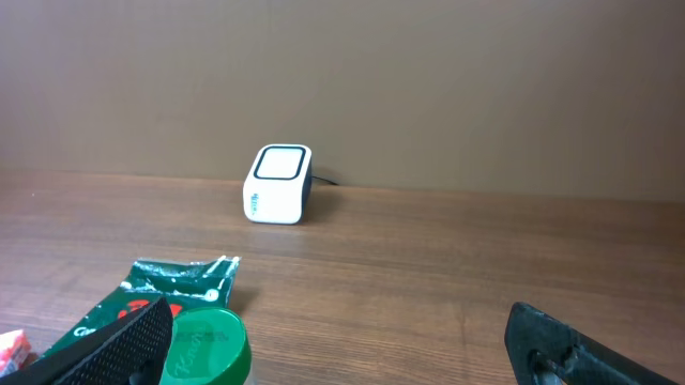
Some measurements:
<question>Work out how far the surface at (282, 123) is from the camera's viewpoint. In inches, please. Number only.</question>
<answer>24.5</answer>
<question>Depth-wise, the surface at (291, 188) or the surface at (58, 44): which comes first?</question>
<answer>surface at (291, 188)</answer>
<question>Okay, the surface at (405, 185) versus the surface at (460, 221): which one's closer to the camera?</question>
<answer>surface at (460, 221)</answer>
